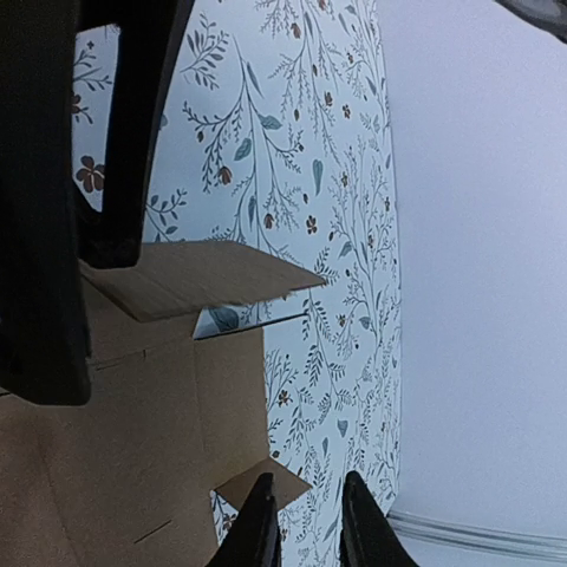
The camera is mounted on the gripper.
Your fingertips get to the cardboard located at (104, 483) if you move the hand 101 mm left, 76 mm down and 48 mm forward.
